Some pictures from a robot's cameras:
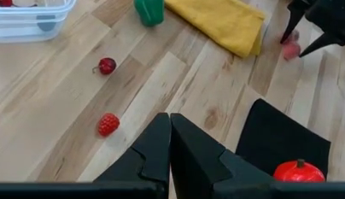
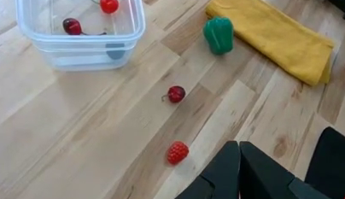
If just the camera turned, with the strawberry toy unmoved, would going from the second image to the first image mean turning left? no
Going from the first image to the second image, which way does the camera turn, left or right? left
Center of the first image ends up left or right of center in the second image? right
